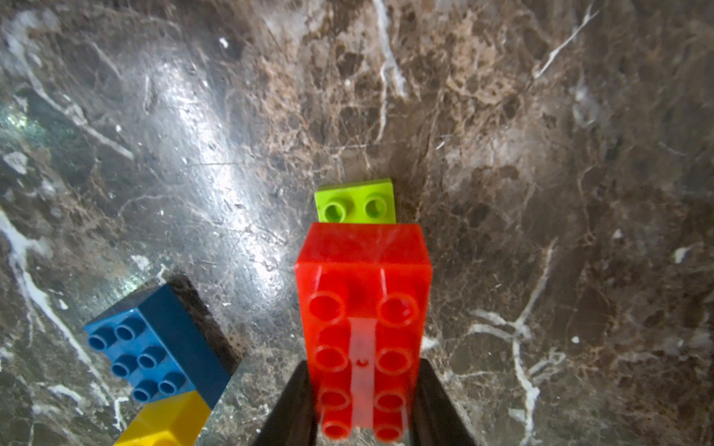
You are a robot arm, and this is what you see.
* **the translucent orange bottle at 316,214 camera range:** Translucent orange bottle not visible.
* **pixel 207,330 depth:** 5.8 inches.
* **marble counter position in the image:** 559,152
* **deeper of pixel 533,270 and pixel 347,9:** Pixel 533,270.
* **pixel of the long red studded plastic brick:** 363,270
